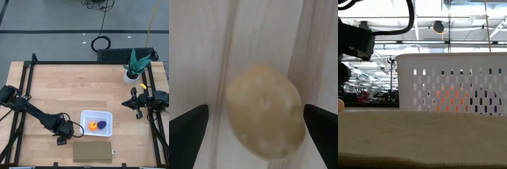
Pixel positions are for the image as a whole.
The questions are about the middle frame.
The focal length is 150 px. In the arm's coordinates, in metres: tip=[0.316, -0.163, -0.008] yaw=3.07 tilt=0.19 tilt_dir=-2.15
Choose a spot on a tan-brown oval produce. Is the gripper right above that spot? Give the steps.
Tan-brown oval produce: at (265, 110)
Going straight down, the gripper lands at: (257, 112)
Error right in the picture: about 0.001 m
Error up in the picture: about 0.009 m
Picture right, in the arm's axes = (cos(yaw), sin(yaw)) = (cos(3.07), sin(3.07)) = (-0.997, 0.072)
Picture up, in the arm's axes = (-sin(yaw), cos(yaw)) = (-0.072, -0.997)
Move = error right * picture right + error up * picture up = 0.001 * (-0.997, 0.072) + 0.009 * (-0.072, -0.997) = (-0.002, -0.009) m
Target = tip + move = (0.316, -0.163) + (-0.002, -0.009) = (0.314, -0.172) m
Length of the move = sqrt((-0.002)^2 + (-0.009)^2) = 0.009 m
Lined up (within 0.02 m)? 0.009 < 0.02, so yes
